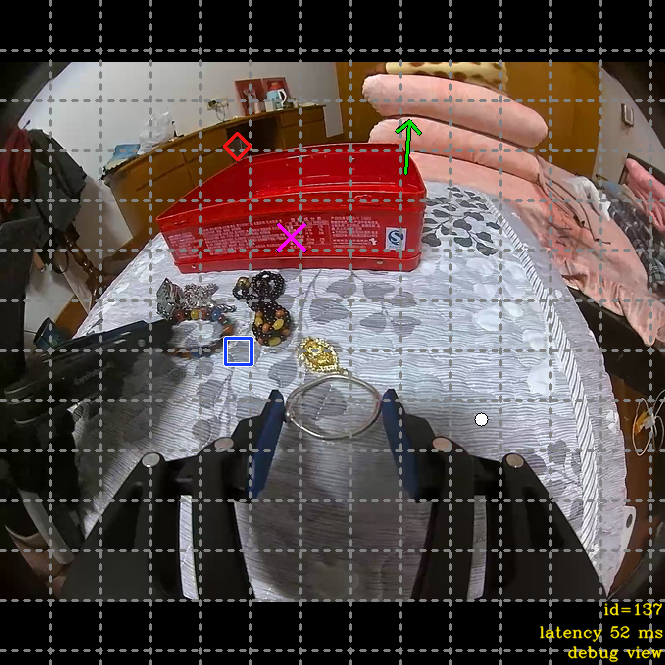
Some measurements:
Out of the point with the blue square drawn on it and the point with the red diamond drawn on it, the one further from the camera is the point with the red diamond drawn on it.
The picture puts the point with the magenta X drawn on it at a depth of 0.19 m.
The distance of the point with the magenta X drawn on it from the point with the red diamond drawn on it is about 1.94 m.
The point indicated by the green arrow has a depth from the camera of 0.62 m.
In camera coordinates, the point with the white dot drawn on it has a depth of 0.12 m.
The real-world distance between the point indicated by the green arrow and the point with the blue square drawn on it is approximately 0.93 m.
